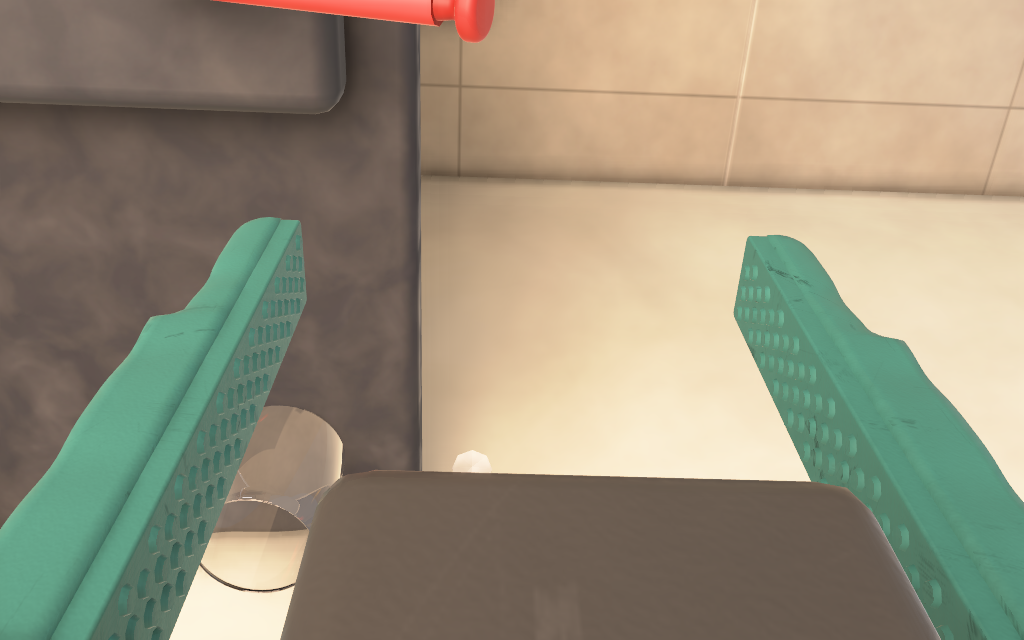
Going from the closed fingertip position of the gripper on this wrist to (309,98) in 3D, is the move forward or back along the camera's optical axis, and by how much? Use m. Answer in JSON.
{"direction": "forward", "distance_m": 0.333}

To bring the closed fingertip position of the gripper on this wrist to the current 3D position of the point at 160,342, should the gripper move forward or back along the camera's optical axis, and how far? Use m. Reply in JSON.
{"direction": "back", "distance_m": 0.046}

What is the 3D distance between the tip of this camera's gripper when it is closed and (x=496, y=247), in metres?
1.10

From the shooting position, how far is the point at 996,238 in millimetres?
1379

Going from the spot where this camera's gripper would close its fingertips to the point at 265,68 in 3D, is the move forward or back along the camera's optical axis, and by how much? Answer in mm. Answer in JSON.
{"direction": "forward", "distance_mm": 324}

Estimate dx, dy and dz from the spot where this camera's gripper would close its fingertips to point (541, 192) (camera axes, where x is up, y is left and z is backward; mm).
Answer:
(197, -46, -1298)

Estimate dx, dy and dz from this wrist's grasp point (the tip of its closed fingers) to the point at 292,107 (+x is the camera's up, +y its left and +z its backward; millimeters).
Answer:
(109, 125, -338)

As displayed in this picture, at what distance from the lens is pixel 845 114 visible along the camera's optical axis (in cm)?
147.6

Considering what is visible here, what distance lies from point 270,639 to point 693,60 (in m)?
1.11

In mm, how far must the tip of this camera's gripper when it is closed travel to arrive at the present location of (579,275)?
1037

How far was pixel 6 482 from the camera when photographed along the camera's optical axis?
0.69 metres

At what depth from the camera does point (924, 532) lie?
9.6 centimetres

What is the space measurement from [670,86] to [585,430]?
0.76 meters

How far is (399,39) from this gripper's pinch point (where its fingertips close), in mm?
405

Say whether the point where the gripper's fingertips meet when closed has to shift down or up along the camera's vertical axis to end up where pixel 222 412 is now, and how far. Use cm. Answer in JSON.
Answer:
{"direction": "down", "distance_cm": 2.2}

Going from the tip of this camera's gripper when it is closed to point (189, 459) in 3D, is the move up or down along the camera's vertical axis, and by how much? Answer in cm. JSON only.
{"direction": "down", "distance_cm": 2.6}

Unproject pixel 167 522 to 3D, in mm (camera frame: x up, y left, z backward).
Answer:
(-22, 37, -98)

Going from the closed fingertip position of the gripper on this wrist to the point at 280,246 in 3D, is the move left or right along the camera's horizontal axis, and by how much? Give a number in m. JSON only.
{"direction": "left", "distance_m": 0.041}

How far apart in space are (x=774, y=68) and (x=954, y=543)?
57.35 inches

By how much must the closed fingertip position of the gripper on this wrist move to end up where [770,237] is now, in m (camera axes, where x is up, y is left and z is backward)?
(0.005, -0.044, 0.006)
